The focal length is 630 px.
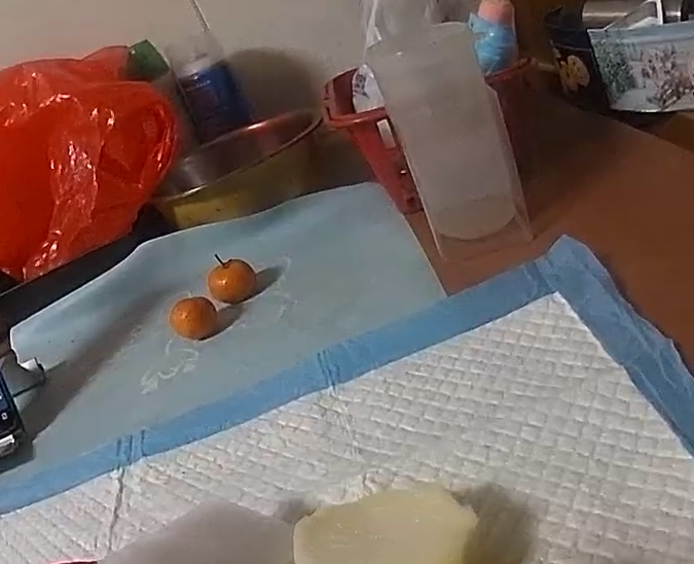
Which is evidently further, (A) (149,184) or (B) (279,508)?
(A) (149,184)

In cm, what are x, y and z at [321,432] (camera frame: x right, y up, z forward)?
(-1.3, -7.8, 32.4)

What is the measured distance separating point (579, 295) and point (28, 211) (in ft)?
1.685

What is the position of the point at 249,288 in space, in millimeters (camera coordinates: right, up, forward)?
(-75, -5, 488)

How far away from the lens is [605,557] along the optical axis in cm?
20.8

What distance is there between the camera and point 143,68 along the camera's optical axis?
67.4 cm

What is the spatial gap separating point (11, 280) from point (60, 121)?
0.196m

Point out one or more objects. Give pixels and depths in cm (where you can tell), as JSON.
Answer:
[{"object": "clear cup", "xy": [450, 134]}, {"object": "orange plastic bag", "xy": [61, 156], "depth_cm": 56.8}]

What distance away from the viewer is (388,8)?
1.655 feet

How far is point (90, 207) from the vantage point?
0.550 metres

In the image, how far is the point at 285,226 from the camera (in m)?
0.579

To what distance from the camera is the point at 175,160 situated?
0.579 m

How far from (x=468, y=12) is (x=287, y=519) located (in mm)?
414

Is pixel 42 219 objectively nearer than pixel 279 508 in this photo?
No

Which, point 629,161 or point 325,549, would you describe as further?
point 629,161

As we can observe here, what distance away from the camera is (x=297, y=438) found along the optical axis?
1.070 ft

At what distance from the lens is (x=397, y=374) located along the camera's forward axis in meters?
0.345

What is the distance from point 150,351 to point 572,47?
495 millimetres
